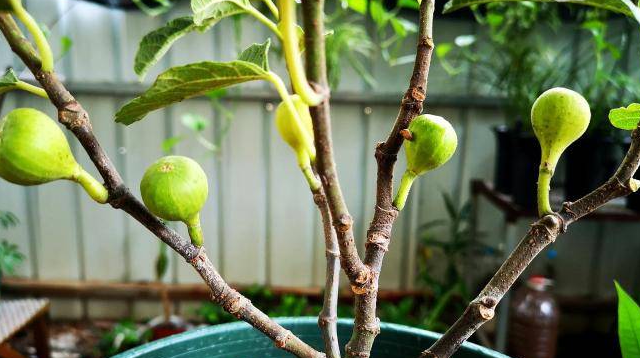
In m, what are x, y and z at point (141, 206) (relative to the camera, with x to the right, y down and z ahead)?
(-0.12, 0.02, 0.34)

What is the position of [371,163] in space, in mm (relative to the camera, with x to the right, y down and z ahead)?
(190, -57, 1810)

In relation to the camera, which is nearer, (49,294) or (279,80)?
(279,80)

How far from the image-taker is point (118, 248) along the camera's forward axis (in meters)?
1.88

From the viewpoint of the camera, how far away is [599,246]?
1.83 metres

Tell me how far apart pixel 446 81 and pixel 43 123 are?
1.62 m

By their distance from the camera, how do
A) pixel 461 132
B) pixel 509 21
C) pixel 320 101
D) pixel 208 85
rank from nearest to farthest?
pixel 320 101
pixel 208 85
pixel 509 21
pixel 461 132

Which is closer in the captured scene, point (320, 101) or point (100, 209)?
point (320, 101)

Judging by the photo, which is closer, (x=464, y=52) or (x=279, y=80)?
(x=279, y=80)

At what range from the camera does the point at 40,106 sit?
173cm

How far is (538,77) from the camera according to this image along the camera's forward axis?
151 centimetres

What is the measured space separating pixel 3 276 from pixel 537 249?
2039 millimetres

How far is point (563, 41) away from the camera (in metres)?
1.70

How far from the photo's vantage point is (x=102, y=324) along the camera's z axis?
1922mm

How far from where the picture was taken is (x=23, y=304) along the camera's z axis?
1575 millimetres

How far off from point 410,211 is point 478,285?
14.0 inches

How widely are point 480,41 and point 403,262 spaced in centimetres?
86

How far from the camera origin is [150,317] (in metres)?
1.94

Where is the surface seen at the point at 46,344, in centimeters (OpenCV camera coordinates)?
(-89, 54, 160)

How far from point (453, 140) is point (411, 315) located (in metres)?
1.62

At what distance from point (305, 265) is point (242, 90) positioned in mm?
702

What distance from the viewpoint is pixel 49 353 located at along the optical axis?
5.27ft

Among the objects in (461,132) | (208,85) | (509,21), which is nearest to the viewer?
(208,85)
